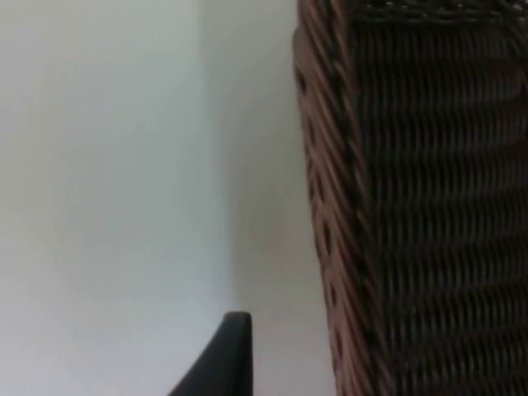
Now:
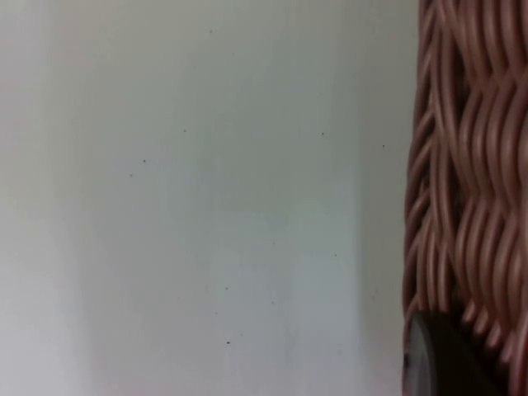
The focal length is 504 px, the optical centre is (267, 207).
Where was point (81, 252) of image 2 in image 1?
out of view
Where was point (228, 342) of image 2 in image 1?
out of view
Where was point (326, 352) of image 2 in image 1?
out of view
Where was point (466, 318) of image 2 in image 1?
moved
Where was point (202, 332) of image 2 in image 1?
out of view
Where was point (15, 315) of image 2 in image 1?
out of view
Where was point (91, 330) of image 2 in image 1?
out of view
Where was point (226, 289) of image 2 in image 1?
out of view
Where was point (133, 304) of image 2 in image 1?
out of view
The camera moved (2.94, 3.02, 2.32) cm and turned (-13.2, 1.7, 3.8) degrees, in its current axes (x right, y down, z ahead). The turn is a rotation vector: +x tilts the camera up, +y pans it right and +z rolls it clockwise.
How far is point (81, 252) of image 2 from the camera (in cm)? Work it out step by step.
Match in image 1: out of view, so can't triangulate
Depth by eye ≈ 21.0 cm
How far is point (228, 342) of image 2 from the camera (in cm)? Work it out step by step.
Match in image 1: out of view, so can't triangulate
Depth by eye ≈ 23.9 cm
